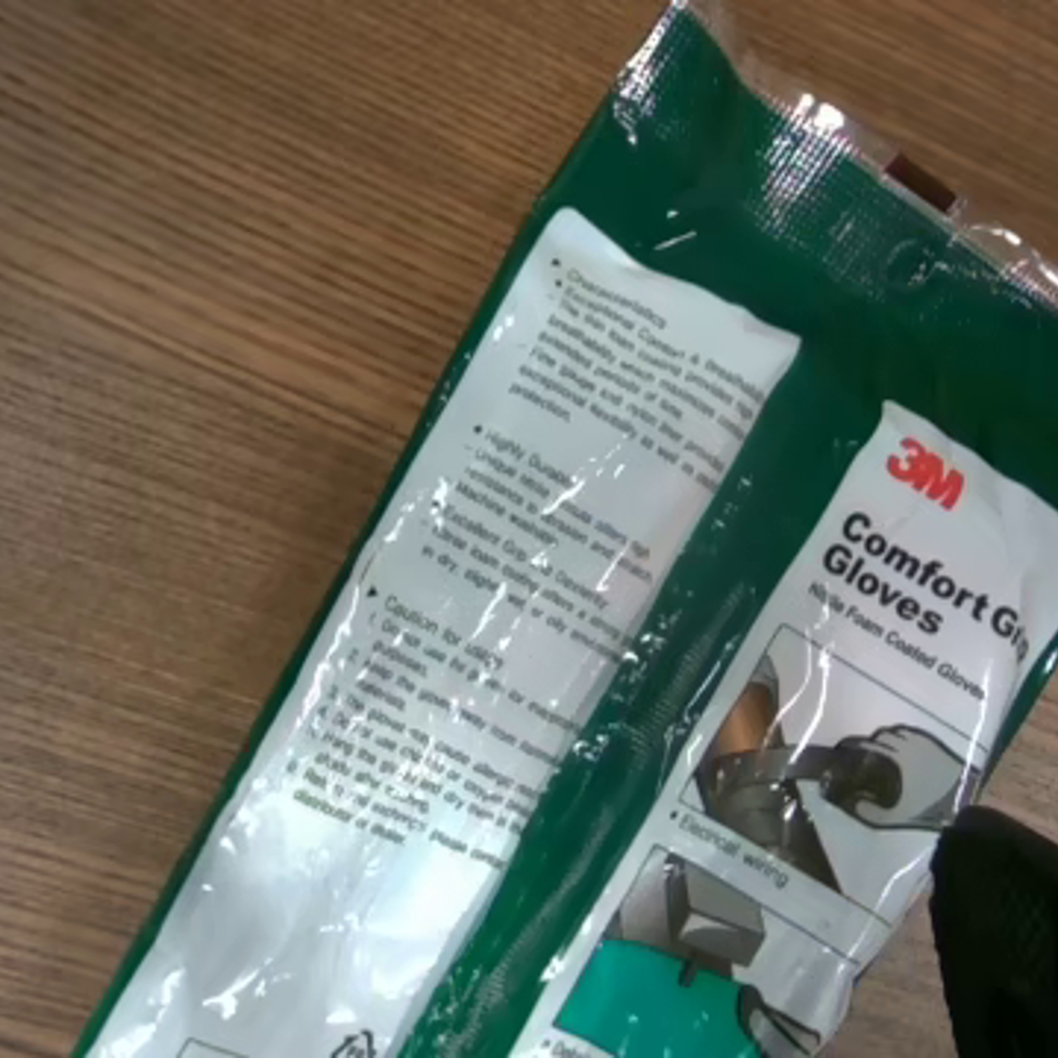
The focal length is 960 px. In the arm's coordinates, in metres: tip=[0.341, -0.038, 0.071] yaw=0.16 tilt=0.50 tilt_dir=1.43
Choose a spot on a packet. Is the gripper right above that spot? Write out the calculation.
Packet: at (736, 556)
Spot straight below the gripper: (369, 734)
Offset right in the picture ≈ 0.067 m
Offset up in the picture ≈ 0.031 m
Picture right, in the arm's axes = (cos(yaw), sin(yaw)) = (cos(0.16), sin(0.16)) = (0.987, 0.159)
Picture up, in the arm's axes = (-sin(yaw), cos(yaw)) = (-0.159, 0.987)
Move = offset right × picture right + offset up × picture up = 0.067 × (0.987, 0.159) + 0.031 × (-0.159, 0.987) = (0.061, 0.041) m
Target = tip + move = (0.341, -0.038) + (0.061, 0.041) = (0.402, 0.003) m
Length of the move = √(0.061² + 0.041²) = 0.073 m
Lined up (within 0.02 m)? 0.073 ≥ 0.02, so no
